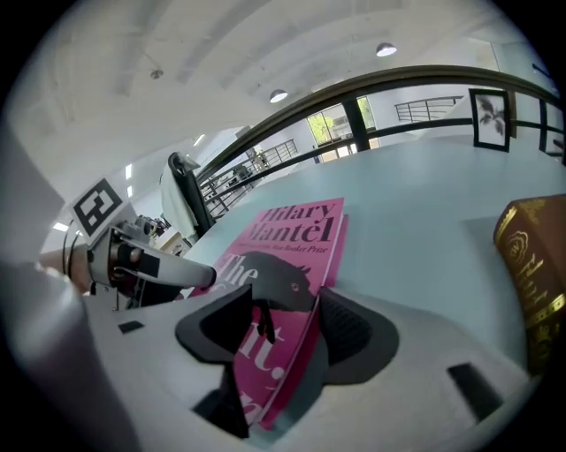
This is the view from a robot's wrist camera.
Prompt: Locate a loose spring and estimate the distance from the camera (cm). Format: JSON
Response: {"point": null, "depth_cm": null}

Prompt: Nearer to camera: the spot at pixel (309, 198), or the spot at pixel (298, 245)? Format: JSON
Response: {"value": "spot at pixel (298, 245)"}

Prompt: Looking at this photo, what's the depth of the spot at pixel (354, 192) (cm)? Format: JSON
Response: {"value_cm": 23.0}

